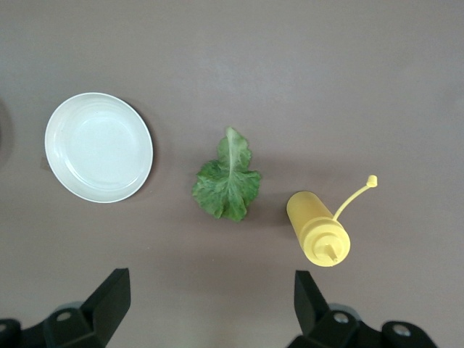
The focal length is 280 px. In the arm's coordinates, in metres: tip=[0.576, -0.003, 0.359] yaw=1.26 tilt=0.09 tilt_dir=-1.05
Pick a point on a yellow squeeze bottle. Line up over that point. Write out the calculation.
Yellow squeeze bottle: pixel (322, 237)
Going straight down, the gripper lands at: (237, 173)
Gap right in the image ~ 0.116 m
Gap up in the image ~ -0.056 m
Image right, in the arm's axes = (cos(yaw), sin(yaw)) = (cos(1.26), sin(1.26)) = (0.306, 0.952)
Image up, in the arm's axes = (-sin(yaw), cos(yaw)) = (-0.952, 0.306)
Move = gap right * image right + gap up * image up = 0.116 * (0.306, 0.952) + (-0.056) * (-0.952, 0.306) = (0.089, 0.093) m
New position = tip + move = (0.576, -0.003) + (0.089, 0.093) = (0.665, 0.090) m
Length of the move = sqrt(0.089**2 + 0.093**2) = 0.129 m
Already lined up (within 0.02 m)? 0.129 >= 0.02, so no
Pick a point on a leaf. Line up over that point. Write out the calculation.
Leaf: pixel (226, 188)
Going straight down, the gripper lands at: (237, 173)
Gap right in the image ~ -0.020 m
Gap up in the image ~ -0.027 m
Image right, in the arm's axes = (cos(yaw), sin(yaw)) = (cos(1.26), sin(1.26)) = (0.306, 0.952)
Image up, in the arm's axes = (-sin(yaw), cos(yaw)) = (-0.952, 0.306)
Move = gap right * image right + gap up * image up = -0.020 * (0.306, 0.952) + (-0.027) * (-0.952, 0.306) = (0.020, -0.027) m
New position = tip + move = (0.576, -0.003) + (0.020, -0.027) = (0.596, -0.030) m
Length of the move = sqrt(0.020**2 + (-0.027)**2) = 0.034 m
Already lined up (within 0.02 m)? 0.034 >= 0.02, so no
